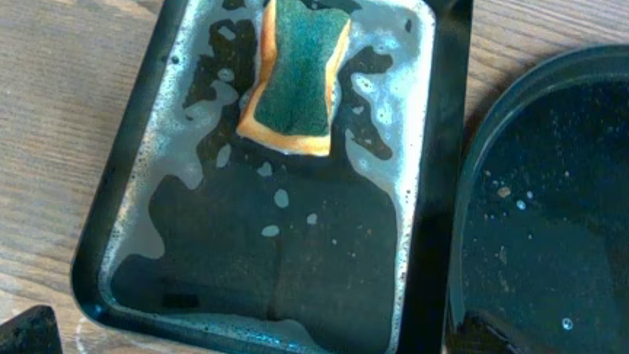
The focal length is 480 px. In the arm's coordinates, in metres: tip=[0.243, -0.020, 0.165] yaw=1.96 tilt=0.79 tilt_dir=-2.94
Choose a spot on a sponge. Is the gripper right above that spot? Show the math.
Sponge: pixel (286, 121)
Where the gripper would land: (195, 325)
Gap right in the image ~ 0.043 m
Gap up in the image ~ 0.111 m
Image right, in the arm's axes = (cos(yaw), sin(yaw)) = (cos(1.96), sin(1.96)) = (-0.379, 0.925)
Image up, in the arm's axes = (-sin(yaw), cos(yaw)) = (-0.925, -0.379)
Move = gap right * image right + gap up * image up = 0.043 * (-0.379, 0.925) + 0.111 * (-0.925, -0.379) = (-0.119, -0.002) m
Goal = tip + move = (0.243, -0.020) + (-0.119, -0.002) = (0.124, -0.022) m
Distance to move = sqrt((-0.119)**2 + (-0.002)**2) = 0.119 m
Lined up (within 0.02 m)? 0.119 >= 0.02, so no
